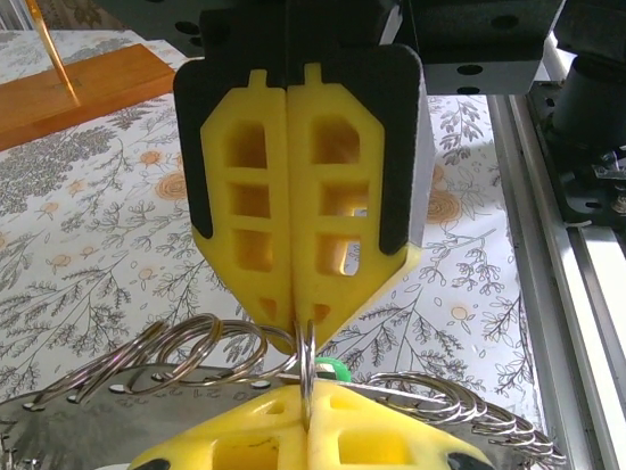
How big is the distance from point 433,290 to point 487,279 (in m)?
0.036

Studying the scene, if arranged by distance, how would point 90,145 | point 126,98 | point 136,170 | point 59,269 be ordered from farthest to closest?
1. point 126,98
2. point 90,145
3. point 136,170
4. point 59,269

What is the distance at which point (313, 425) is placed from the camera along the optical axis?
0.072m

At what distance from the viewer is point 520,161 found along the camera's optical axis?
36.6 cm

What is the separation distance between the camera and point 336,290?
3.83 inches

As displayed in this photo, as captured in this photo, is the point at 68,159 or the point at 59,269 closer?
the point at 59,269

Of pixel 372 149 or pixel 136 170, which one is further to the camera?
pixel 136 170

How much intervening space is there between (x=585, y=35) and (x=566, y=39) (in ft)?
0.046

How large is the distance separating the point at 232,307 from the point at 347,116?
8.06 inches

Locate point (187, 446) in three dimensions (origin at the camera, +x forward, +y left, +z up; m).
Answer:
(0.067, 0.019, -0.033)

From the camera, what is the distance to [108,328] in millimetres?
264

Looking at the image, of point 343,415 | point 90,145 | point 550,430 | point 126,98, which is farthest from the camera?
point 126,98

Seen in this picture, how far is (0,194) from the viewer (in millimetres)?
369

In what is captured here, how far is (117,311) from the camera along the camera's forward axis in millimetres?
273

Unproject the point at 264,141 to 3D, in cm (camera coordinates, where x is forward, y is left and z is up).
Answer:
(9.9, 1.1, 2.1)

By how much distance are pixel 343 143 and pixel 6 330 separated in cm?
27.2

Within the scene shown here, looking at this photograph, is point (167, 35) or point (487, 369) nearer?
point (167, 35)

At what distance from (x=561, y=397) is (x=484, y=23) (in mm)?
195

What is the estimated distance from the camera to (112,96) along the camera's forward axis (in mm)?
458

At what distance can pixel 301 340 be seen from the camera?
3.92 inches

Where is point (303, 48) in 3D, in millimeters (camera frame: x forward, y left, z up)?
(87, 2, 36)

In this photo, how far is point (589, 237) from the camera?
0.301 m

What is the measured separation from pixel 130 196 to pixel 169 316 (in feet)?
0.444
